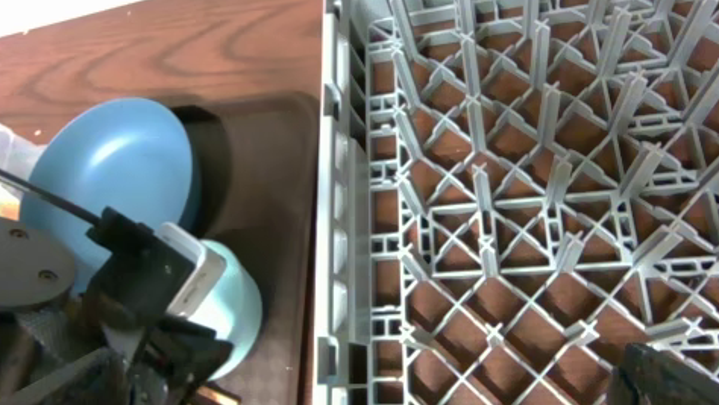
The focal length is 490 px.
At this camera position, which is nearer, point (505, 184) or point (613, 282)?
point (613, 282)

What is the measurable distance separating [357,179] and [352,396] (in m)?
0.167

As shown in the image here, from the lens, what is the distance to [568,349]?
13.83 inches

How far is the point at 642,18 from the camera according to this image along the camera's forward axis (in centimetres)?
41.0

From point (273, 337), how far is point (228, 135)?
0.215m

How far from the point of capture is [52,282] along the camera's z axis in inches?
8.06

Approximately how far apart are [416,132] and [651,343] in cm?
23.6

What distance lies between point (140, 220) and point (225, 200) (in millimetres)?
97

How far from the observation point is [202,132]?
0.524 m

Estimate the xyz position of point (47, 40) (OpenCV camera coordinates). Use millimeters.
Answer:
(-415, -216, 654)

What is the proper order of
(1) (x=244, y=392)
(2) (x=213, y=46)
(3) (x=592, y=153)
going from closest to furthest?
(3) (x=592, y=153), (1) (x=244, y=392), (2) (x=213, y=46)

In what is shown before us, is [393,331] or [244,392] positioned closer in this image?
[393,331]

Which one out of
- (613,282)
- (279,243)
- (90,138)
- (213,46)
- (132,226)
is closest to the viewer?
(132,226)

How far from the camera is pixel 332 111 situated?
0.379 m

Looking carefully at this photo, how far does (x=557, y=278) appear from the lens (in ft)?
1.211

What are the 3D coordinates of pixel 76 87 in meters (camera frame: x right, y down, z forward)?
(-0.350, -0.143, 0.608)

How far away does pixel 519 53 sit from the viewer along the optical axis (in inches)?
17.28

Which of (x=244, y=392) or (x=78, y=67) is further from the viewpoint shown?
(x=78, y=67)

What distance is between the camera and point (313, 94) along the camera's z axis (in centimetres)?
50.2

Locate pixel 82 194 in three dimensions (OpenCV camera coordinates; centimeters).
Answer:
(-30.0, -0.8, 53.2)

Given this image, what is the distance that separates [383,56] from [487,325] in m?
0.267

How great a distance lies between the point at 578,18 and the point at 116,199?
1.599 ft

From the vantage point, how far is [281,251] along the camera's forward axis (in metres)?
0.451
